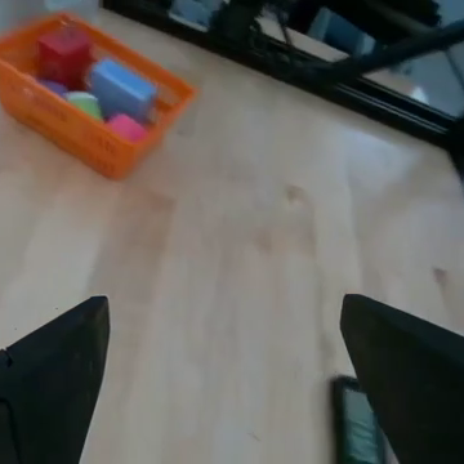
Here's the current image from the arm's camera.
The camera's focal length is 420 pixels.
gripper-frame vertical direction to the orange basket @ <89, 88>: up
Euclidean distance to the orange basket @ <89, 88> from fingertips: 35.1cm
